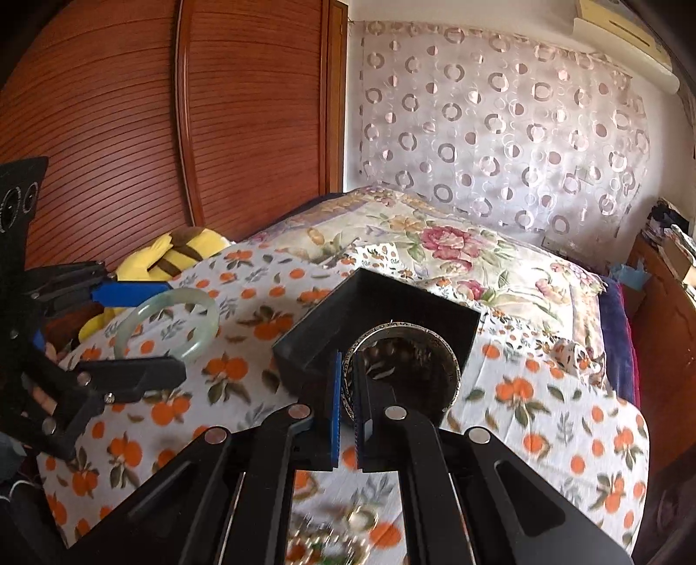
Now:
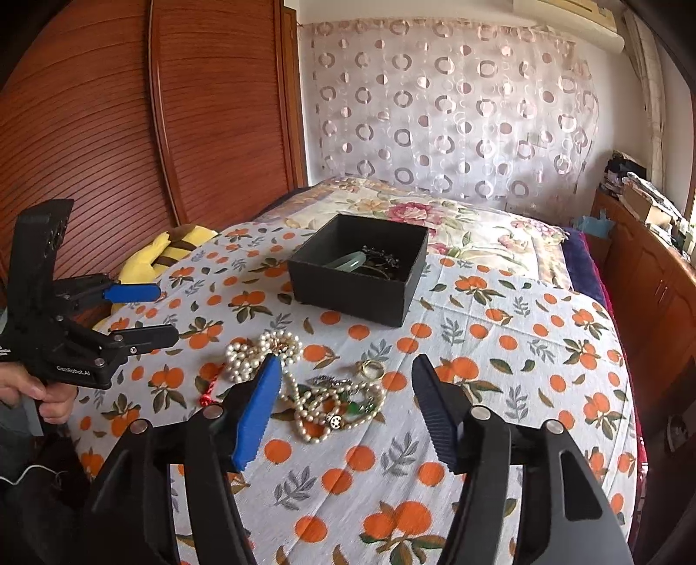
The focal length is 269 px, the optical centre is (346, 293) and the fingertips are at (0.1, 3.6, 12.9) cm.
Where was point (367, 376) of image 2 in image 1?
[353, 525]
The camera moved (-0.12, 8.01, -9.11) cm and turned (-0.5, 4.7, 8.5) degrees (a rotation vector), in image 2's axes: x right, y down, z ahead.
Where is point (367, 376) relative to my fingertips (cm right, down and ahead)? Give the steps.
Same point in image 1: (353, 525)
Lens distortion: too large to triangulate
Estimated depth ≈ 22.1 cm
Right of the camera ≈ 1.8 cm
Down from the camera ≈ 7.1 cm
From the fingertips = (right, down, depth) − fingertips = (1.8, 7.1, 22.1) − (0.1, 3.6, 12.9) = (1.7, 3.5, 9.2) cm
Would the fingertips close on that exact spot? no
